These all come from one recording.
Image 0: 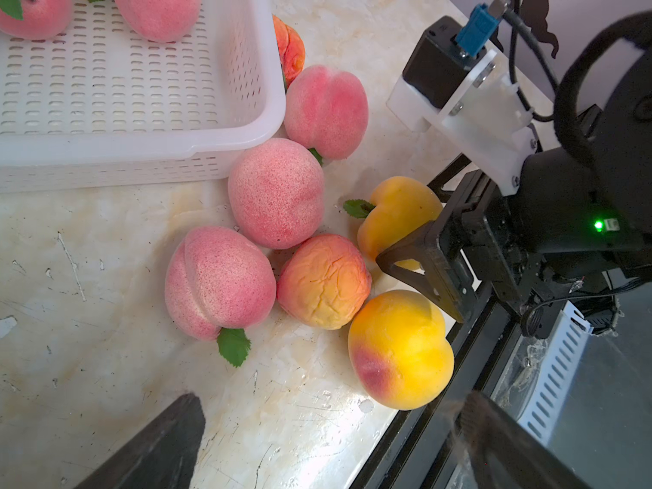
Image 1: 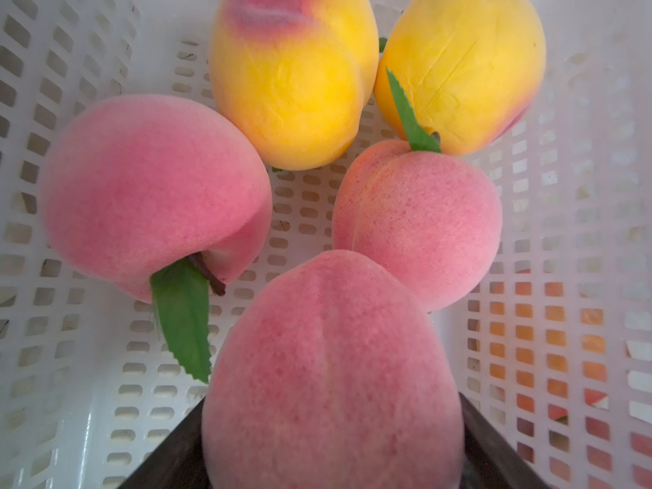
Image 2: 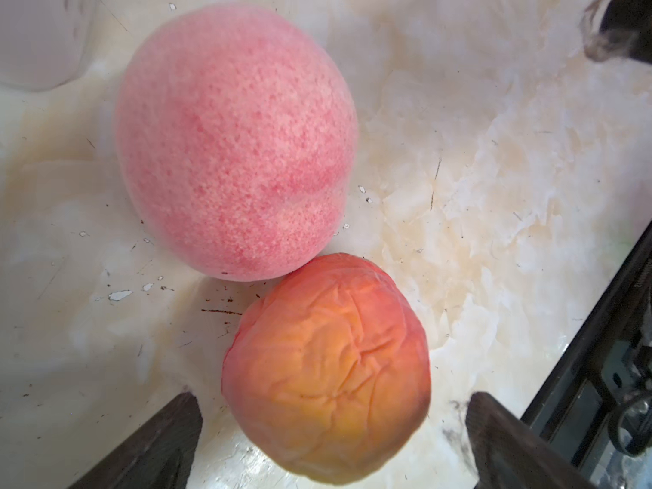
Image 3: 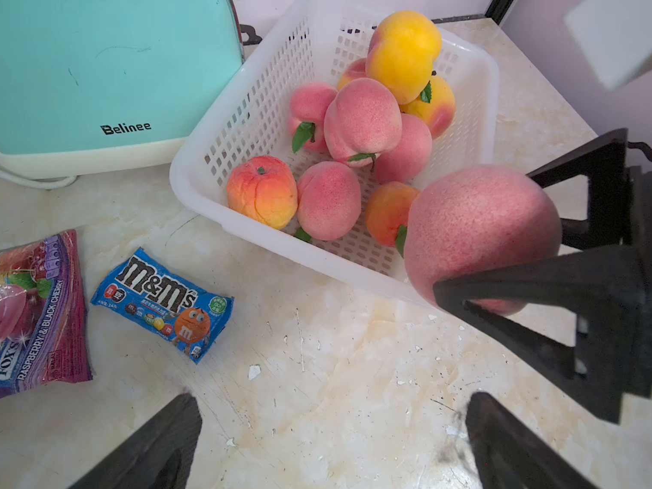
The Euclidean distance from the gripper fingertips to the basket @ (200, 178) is 21.5 cm.
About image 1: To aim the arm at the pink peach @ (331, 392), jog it 0.0 cm right and 3.3 cm up.
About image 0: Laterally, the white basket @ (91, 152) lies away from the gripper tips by 12.5 cm left.
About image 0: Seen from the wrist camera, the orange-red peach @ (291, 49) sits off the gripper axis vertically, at 12.3 cm up.
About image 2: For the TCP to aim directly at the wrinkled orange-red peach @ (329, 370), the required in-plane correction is 0.0 cm right and 2.3 cm up.
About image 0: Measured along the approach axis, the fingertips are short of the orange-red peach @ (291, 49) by 27.0 cm.
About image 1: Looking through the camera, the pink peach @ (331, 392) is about 6.4 cm away.
